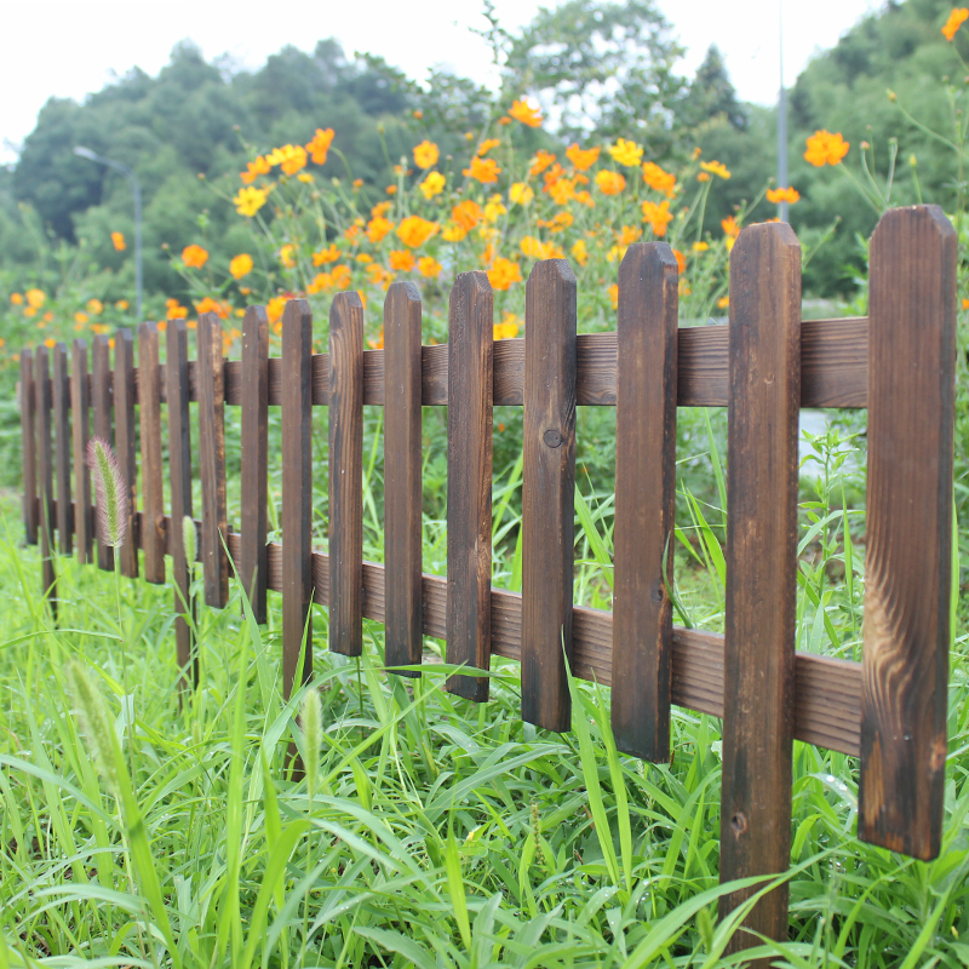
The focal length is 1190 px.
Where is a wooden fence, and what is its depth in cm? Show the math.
Position in the image: (646, 504)
Opposite edges: (28, 410), (944, 569)
Size in pixels = √((944 − 28)² + (569 − 410)²) = 930 px
True size ≈ 89.8 cm
Distance from the camera = focal length × true size / size in pixels = 1190 × 89.8 / 930 = 114.9 cm
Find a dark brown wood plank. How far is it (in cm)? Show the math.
Position in the image: (763, 568)
Opposite edges: (763, 962), (769, 223)
Size in pixels = √((769 − 763)² + (962 − 223)²) = 739 px
True size ≈ 65.5 cm
Distance from the camera = focal length × true size / size in pixels = 1190 × 65.5 / 739 = 105.5 cm
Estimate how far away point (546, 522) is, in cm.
124.5
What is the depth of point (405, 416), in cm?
142.0
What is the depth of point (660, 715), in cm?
115.4
